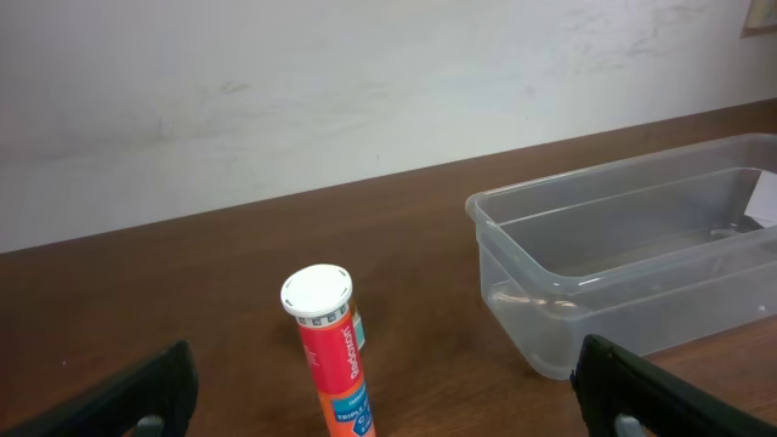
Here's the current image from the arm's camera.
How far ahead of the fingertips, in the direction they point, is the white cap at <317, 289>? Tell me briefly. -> Around 79 millimeters to go.
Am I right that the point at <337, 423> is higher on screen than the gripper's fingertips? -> No.
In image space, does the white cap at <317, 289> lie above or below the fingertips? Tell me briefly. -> The white cap at <317, 289> appears above the fingertips in the picture.
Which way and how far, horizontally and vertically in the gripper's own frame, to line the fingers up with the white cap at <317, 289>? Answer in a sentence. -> It's 33 millimeters left and 38 millimeters down in the gripper's frame.
